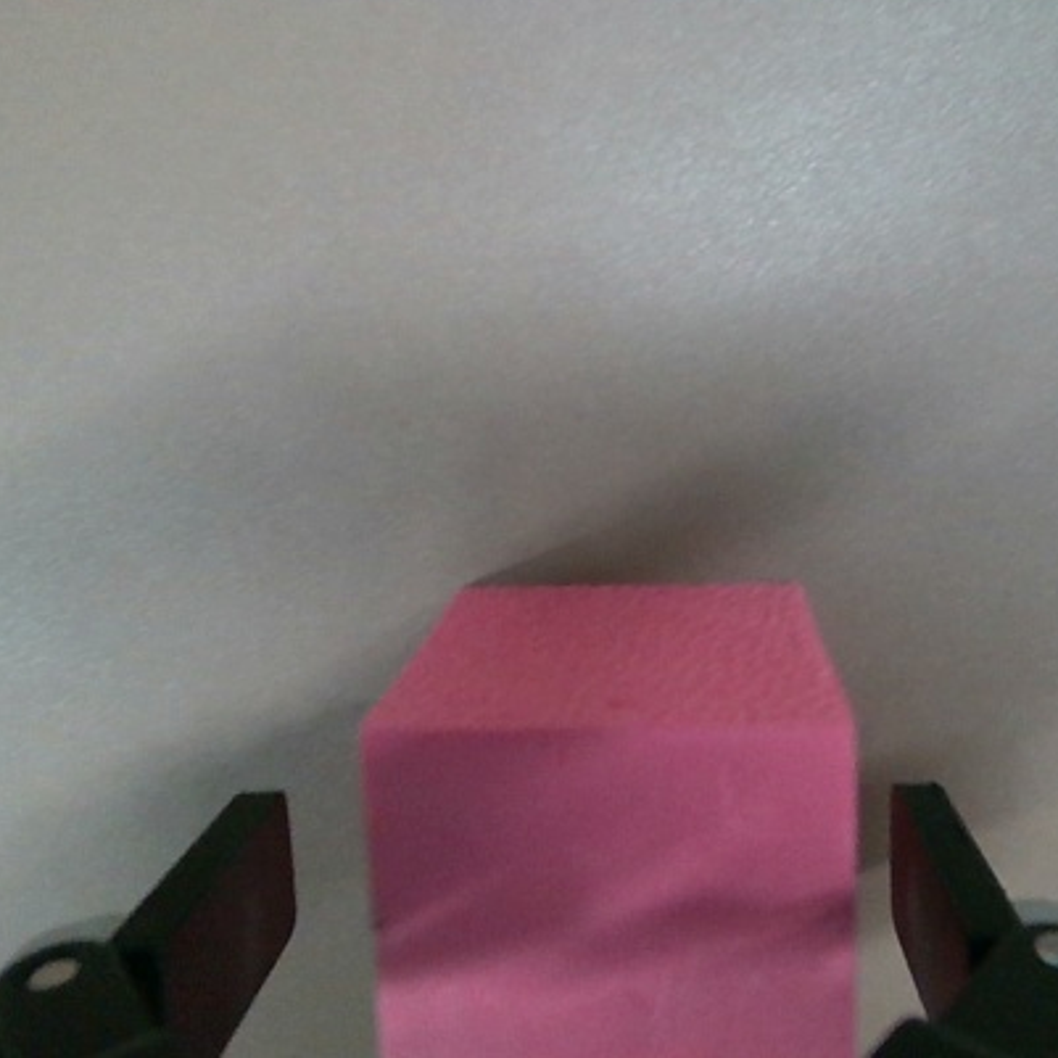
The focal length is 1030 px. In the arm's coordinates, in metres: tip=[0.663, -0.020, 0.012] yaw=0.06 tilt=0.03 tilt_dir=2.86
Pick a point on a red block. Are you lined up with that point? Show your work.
Red block: at (608, 835)
Going straight down, the gripper lands at: (593, 800)
Error right in the picture ≈ 0.005 m
Error up in the picture ≈ 0.016 m, ignoring height (the point only appears below the landing spot because of the viewpoint)
Picture right, in the arm's axes = (cos(yaw), sin(yaw)) = (cos(0.06), sin(0.06)) = (0.998, 0.060)
Picture up, in the arm's axes = (-sin(yaw), cos(yaw)) = (-0.060, 0.998)
Move = error right × picture right + error up × picture up = 0.005 × (0.998, 0.060) + 0.016 × (-0.060, 0.998) = (0.004, 0.016) m
Goal = tip + move = (0.663, -0.020) + (0.004, 0.016) = (0.667, -0.004) m
Distance to move = √(0.004² + 0.016²) = 0.016 m
Lined up (within 0.02 m)? 0.016 < 0.02, so yes
